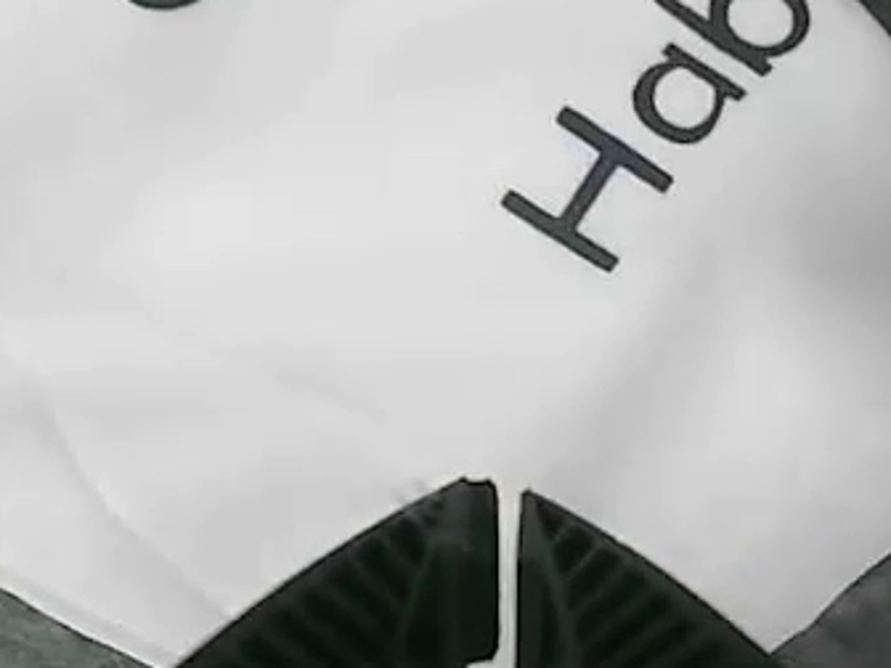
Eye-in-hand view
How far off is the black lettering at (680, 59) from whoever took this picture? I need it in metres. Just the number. 0.161
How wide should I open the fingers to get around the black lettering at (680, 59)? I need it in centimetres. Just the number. 1.2
